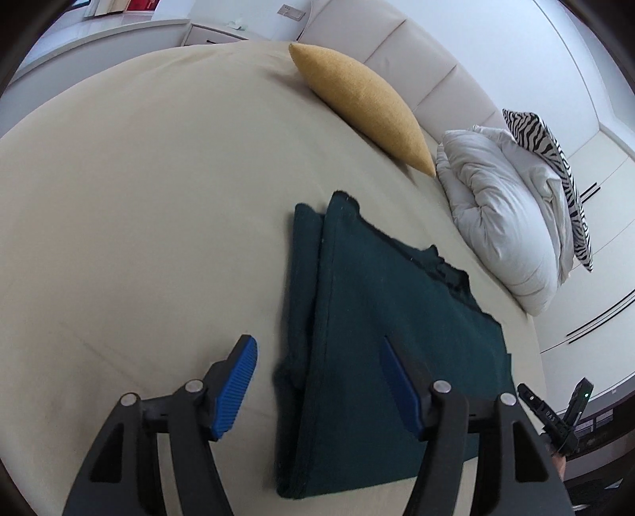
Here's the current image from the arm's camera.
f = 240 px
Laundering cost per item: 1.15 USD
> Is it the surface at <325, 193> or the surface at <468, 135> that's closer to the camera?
The surface at <325, 193>.
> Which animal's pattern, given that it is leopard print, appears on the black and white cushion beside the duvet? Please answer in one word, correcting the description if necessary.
Zebra
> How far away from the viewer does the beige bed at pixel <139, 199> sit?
13.2 cm.
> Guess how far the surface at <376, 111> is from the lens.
41.3 cm.
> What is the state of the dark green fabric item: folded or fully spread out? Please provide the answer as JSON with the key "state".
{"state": "folded"}
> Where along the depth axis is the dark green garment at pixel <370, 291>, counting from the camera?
22.2 cm.
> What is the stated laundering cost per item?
The stated laundering cost is 1.15 USD per item.
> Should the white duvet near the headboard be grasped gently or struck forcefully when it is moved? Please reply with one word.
Gently
